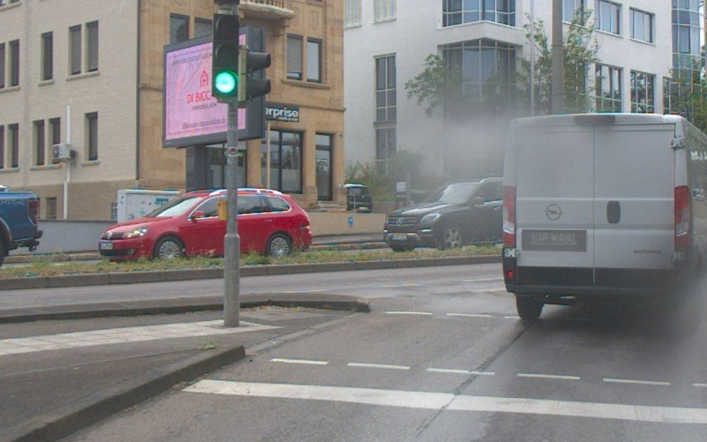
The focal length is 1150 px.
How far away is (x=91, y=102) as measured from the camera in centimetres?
4354

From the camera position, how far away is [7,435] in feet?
20.4

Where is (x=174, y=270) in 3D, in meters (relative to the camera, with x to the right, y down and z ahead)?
(-2.92, 0.77, 19.00)

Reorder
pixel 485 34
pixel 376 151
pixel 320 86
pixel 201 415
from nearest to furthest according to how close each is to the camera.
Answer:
pixel 201 415, pixel 320 86, pixel 485 34, pixel 376 151

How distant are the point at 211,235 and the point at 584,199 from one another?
40.0ft

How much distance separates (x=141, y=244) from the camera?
2198 centimetres

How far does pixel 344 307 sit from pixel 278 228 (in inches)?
424

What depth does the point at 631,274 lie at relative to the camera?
11.5 m

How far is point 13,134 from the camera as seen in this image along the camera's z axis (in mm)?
47918

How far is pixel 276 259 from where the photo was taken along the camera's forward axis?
20.8 meters

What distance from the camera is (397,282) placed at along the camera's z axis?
17.6m

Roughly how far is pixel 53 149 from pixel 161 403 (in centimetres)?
3957

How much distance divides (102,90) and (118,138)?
202 cm

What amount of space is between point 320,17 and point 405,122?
11449 millimetres

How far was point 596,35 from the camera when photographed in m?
61.0

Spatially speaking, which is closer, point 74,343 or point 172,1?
point 74,343

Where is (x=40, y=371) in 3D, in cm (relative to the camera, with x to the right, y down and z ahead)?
(-217, 99, 814)

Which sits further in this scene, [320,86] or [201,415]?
[320,86]

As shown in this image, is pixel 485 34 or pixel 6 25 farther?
pixel 485 34

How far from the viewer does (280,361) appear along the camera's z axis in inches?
370

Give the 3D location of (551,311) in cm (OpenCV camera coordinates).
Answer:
(204, 88, 1179)

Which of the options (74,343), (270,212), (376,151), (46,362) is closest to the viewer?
(46,362)

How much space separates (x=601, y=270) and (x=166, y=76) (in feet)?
105
